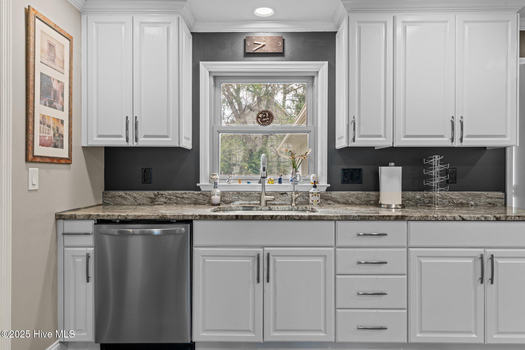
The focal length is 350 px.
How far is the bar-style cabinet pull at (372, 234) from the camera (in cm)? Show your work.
Opposite edges: (356, 234), (387, 234)
Physical span ≈ 19.1 cm
Span in the image = 387 - 356 = 31 px
Depth = focal length × physical span / span in the image = 350 × 19.1 / 31 = 215.6 cm
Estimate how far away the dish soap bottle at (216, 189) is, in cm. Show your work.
Opposite edges: (215, 173), (216, 205)
Physical span ≈ 25.0 cm
Span in the image = √((216 - 215)² + (205 - 173)²) = 32 px
Depth = focal length × physical span / span in the image = 350 × 25.0 / 32 = 273.4 cm
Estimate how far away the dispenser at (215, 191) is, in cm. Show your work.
Opposite edges: (215, 173), (215, 205)
Physical span ≈ 24.9 cm
Span in the image = 205 - 173 = 32 px
Depth = focal length × physical span / span in the image = 350 × 24.9 / 32 = 272.3 cm
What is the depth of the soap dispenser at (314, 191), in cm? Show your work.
Opposite edges: (314, 173), (314, 205)
Physical span ≈ 24.6 cm
Span in the image = 205 - 173 = 32 px
Depth = focal length × physical span / span in the image = 350 × 24.6 / 32 = 269.1 cm
